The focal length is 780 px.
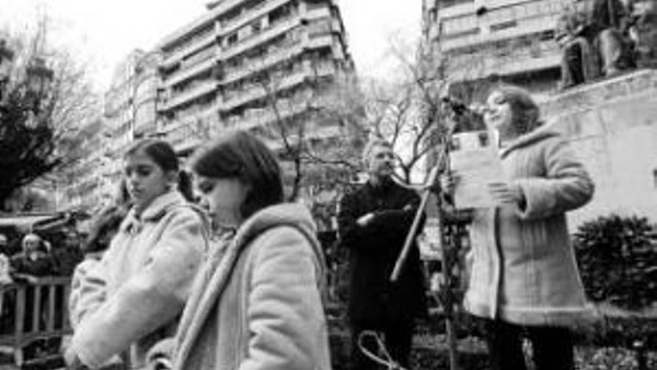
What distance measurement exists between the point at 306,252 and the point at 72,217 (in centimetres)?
1351

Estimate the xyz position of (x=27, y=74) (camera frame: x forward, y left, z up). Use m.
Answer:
(23.84, 9.22, 3.38)

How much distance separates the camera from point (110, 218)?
404 cm

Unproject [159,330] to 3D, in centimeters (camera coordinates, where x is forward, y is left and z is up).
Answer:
(285, 62, -53)

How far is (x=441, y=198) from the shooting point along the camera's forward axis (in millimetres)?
3768

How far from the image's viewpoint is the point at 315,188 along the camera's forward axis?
3825cm

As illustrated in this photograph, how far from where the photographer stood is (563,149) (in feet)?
12.2

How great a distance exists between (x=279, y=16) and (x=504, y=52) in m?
20.0

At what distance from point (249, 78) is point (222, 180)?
167ft

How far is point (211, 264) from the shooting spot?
2320mm

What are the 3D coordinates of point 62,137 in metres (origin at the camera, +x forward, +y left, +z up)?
(26.62, 9.10, 1.61)

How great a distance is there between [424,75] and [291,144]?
8661mm

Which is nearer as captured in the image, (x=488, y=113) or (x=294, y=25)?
(x=488, y=113)

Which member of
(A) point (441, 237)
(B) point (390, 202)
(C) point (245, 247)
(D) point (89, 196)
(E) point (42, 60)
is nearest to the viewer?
(C) point (245, 247)

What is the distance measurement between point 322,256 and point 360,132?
31144mm

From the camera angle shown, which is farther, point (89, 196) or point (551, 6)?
point (89, 196)

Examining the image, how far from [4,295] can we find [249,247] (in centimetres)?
565

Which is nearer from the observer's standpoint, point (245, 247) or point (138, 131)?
point (245, 247)

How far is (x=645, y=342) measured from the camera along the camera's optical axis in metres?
5.13

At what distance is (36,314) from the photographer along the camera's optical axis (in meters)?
6.69

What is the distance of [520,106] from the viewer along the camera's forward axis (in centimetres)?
385

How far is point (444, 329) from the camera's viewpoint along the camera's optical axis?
284 inches

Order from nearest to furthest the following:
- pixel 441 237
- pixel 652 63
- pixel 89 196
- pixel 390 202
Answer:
pixel 441 237, pixel 390 202, pixel 652 63, pixel 89 196
